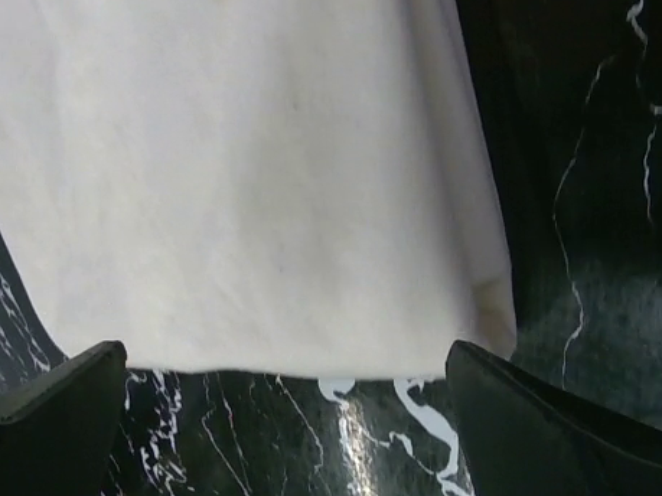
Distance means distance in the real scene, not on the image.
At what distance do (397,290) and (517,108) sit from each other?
6.1cm

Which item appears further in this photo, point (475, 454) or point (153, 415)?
point (153, 415)

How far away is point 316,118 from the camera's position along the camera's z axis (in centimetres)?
16.2

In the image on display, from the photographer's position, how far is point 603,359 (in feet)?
0.58

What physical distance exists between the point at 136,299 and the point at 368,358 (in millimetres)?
115

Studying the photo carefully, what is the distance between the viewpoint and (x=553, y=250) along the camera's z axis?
174mm

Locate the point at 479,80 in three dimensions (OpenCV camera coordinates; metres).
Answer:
(0.042, -0.048, 0.166)

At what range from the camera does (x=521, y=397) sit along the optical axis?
0.10 m

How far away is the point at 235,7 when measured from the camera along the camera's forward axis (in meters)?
0.17

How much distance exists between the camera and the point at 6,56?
232 millimetres

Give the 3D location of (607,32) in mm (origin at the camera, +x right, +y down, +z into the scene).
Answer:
(68, -53, 146)

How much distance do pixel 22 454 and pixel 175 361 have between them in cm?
15.3

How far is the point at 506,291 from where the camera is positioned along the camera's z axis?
16.9 cm

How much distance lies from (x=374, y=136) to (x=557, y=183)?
55mm

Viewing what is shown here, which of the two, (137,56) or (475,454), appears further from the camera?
(137,56)

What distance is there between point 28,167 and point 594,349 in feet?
0.80

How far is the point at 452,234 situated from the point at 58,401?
0.11m

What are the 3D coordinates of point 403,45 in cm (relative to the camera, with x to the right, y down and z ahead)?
(1.8, -5.1, 14.7)

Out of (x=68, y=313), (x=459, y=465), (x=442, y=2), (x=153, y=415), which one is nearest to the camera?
(x=442, y=2)

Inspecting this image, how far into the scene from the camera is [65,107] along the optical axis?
0.22 metres

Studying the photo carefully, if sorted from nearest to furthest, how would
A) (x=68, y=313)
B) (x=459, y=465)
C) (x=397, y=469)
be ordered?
(x=459, y=465)
(x=397, y=469)
(x=68, y=313)

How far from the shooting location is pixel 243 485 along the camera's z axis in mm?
322

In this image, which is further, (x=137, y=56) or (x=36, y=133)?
(x=36, y=133)
